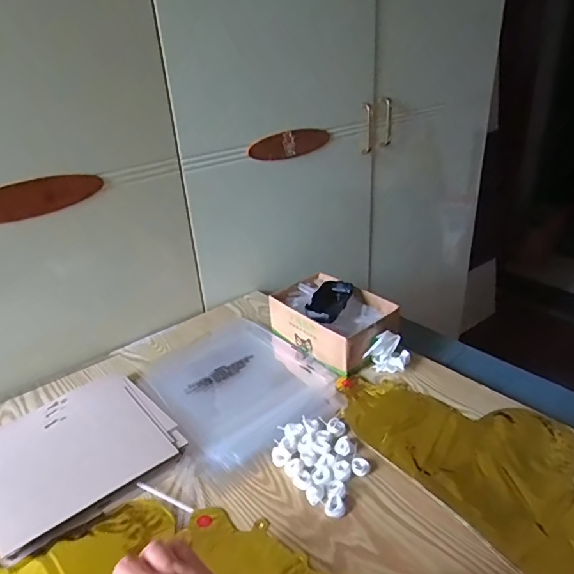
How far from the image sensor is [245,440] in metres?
0.59

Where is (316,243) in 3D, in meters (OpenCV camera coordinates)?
(0.081, -0.119, 1.254)

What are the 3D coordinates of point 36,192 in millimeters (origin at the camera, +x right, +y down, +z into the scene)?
(-335, -126, 616)

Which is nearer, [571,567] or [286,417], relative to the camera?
[571,567]

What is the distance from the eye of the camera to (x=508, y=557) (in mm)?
446

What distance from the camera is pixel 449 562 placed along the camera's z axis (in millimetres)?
440

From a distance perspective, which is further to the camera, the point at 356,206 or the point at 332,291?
the point at 356,206

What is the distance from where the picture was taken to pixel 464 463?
0.54 m

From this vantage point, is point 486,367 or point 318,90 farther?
point 318,90

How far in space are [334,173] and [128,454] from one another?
78.5cm

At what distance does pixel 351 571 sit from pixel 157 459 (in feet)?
0.84

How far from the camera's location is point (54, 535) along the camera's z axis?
484 millimetres

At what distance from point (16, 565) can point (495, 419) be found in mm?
568

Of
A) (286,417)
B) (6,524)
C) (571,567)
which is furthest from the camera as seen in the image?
(286,417)

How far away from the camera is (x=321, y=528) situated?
47.7 centimetres

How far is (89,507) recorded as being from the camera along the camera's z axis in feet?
1.68

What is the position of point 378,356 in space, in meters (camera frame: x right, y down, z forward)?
(0.141, 0.106, 0.706)

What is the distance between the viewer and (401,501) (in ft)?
1.66

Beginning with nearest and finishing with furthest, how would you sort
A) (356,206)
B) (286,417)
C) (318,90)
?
(286,417) → (318,90) → (356,206)

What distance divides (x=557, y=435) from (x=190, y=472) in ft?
1.50

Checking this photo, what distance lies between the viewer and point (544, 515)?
47.6 centimetres

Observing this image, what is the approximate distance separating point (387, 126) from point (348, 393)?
2.258ft

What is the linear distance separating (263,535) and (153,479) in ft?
0.50
